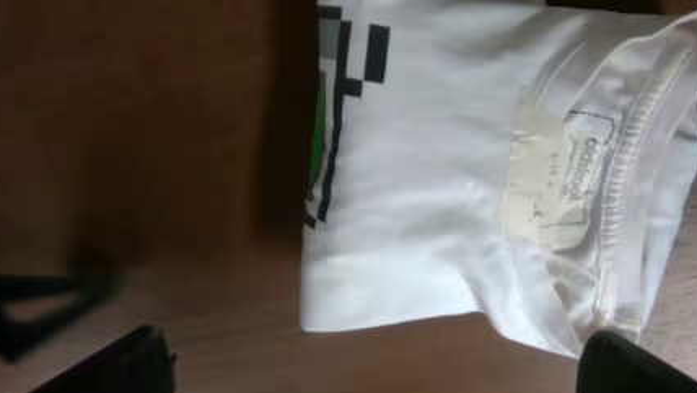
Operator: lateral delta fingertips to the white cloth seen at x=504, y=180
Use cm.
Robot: That's 6.5cm right.
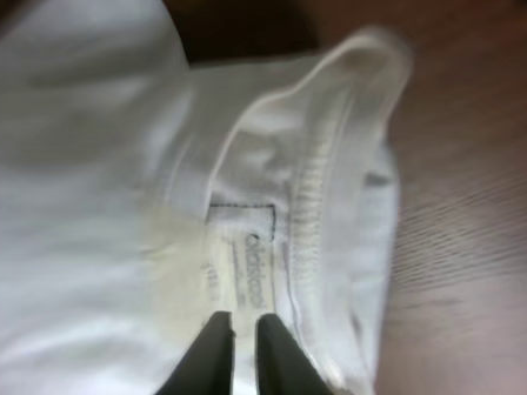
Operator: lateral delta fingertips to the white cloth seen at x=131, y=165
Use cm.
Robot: That's 5.9cm left.
